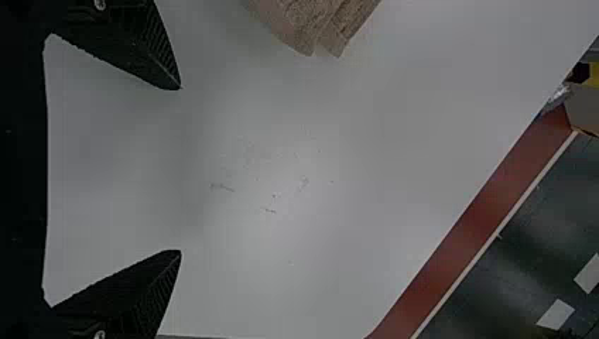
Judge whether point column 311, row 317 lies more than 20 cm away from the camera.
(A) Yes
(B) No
(A) Yes
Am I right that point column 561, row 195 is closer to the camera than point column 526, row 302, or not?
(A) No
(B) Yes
(B) Yes
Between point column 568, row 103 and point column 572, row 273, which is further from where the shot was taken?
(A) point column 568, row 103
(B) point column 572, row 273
(B) point column 572, row 273
